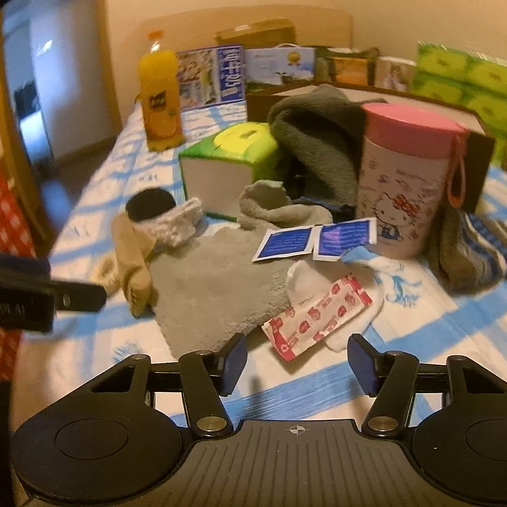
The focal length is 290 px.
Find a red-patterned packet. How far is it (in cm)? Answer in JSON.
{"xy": [307, 323], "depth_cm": 19.9}
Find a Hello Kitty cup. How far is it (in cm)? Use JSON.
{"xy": [413, 150], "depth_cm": 20.7}
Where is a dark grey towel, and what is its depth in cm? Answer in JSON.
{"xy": [320, 125], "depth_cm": 29.3}
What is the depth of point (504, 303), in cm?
22.9
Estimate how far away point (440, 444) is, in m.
0.047
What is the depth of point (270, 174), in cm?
30.2
